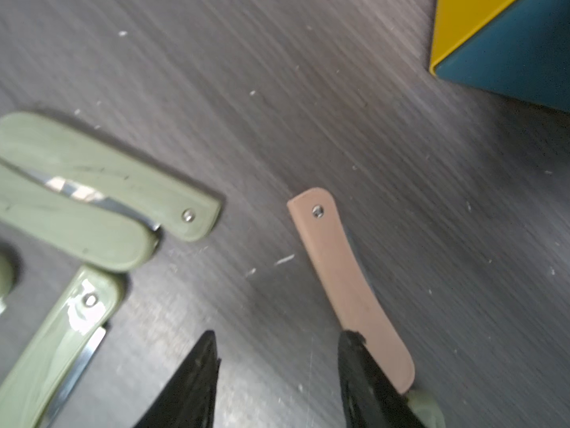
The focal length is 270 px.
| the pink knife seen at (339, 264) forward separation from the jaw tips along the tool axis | 0.041 m |
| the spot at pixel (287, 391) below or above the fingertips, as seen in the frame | below |
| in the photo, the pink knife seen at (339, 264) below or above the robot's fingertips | above |
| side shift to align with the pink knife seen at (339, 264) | right 0.026 m |
